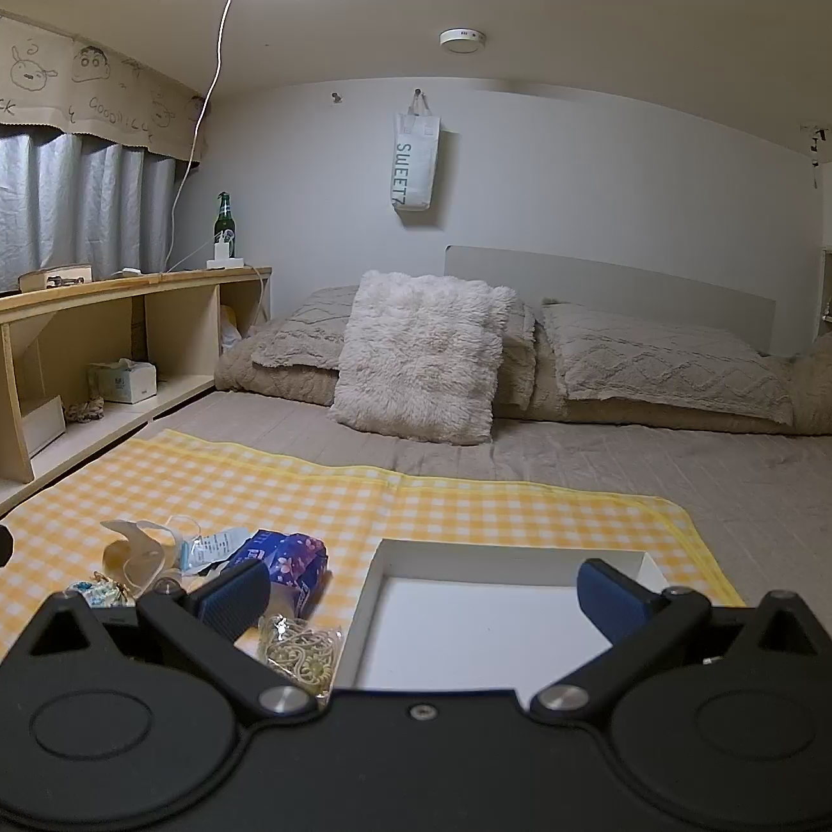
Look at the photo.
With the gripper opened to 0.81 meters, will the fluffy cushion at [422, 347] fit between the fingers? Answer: yes
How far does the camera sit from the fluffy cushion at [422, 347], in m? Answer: Depth: 0.972 meters.
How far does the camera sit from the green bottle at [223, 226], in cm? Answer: 131.8 centimeters, roughly.
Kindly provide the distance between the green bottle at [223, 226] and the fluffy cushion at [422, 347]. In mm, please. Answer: roughly 882 millimeters
